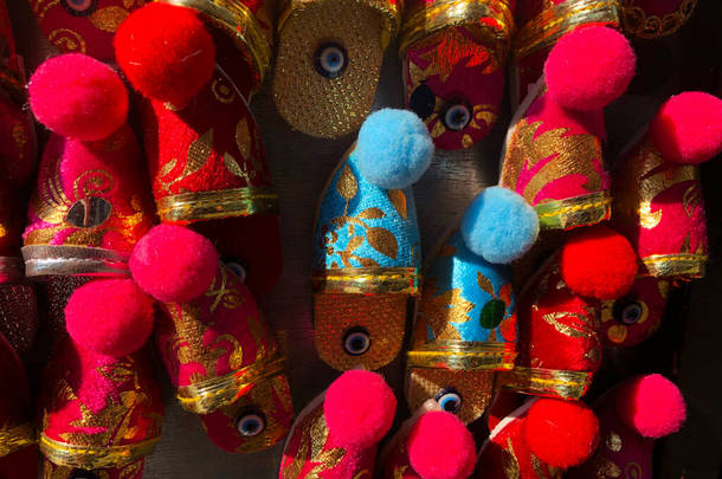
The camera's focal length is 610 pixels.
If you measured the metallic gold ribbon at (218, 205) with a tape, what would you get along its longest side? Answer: I'd say 1.3 inches.
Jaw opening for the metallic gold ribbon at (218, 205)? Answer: roughly 0.3 inches
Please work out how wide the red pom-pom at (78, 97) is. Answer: Somewhere near 1.0 inches.
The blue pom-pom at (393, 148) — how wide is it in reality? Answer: My estimate is 0.9 inches.
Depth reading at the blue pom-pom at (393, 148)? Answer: It's roughly 6.8 inches from the lens.
